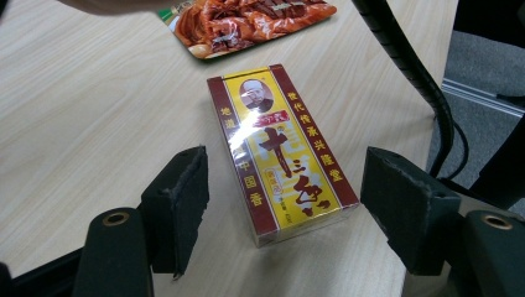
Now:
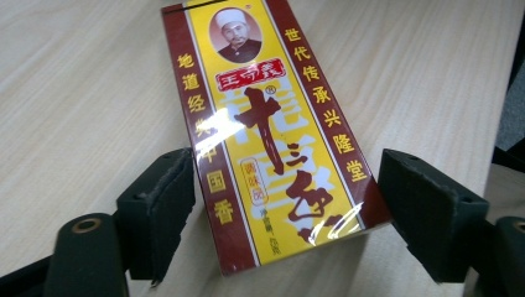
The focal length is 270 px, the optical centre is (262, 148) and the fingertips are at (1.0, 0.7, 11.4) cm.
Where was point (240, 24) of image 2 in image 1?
[259, 89]
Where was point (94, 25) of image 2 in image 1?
[154, 87]
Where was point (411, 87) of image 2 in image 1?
[370, 129]
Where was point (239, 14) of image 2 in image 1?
[258, 83]
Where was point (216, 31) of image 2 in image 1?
[243, 93]
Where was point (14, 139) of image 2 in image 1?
[102, 159]
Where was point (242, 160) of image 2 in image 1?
[265, 169]
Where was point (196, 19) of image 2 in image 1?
[230, 86]
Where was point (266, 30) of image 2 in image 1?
[276, 93]
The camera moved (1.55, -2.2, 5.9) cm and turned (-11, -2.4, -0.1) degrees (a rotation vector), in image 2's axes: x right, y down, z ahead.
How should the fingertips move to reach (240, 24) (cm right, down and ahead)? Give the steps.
Match in image 1: (259, 89)
Lens distortion: small
Corrected for the turn = (259, 89) rotated by (11, 2.4, 0.1) degrees = (271, 32)
Shift in x = 271 - 240 = 31 px
Pixels from centre = 271 - 262 = 9 px
Depth = (focal length * move right - pixels from centre * move ahead) / shift = (270 * 1.55 - 9 * 5.9) / 31 = (418.5 - 53.1) / 31 = 365.4 / 31 = 11.8 cm
Right of the camera = (x - centre x) * depth / focal length = (240 - 262) * 11.8 / 270 = -1.0 cm
Down from the camera = (y - centre y) * depth / focal length = (24 - 148) * 11.8 / 270 = -5.4 cm
From the fingertips = (right, down, depth) - fingertips = (-1.0, -5.4, 11.8) - (1.0, 0.7, 11.4) = (-2.0, -6.1, 0.4) cm
If I closed now, would that point be between the fingertips? no
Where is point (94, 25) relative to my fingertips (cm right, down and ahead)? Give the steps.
Match in image 1: (154, 87)
Lens distortion: small
Corrected for the turn = (154, 87) rotated by (11, 2.4, 0.1) degrees = (161, 31)
Shift in x = 161 - 94 = 67 px
Pixels from centre = 161 - 262 = -101 px
Depth = (focal length * move right - pixels from centre * move ahead) / shift = (270 * 1.55 - (-101) * 5.9) / 67 = (418.5 - (-595.9)) / 67 = 1014.4 / 67 = 15.1 cm
Right of the camera ~ -9.5 cm
Down from the camera ~ -7.0 cm
From the fingertips = (right, down, depth) - fingertips = (-9.5, -7.0, 15.1) - (1.0, 0.7, 11.4) = (-10.5, -7.7, 3.7) cm
If I closed now, would that point be between the fingertips? no
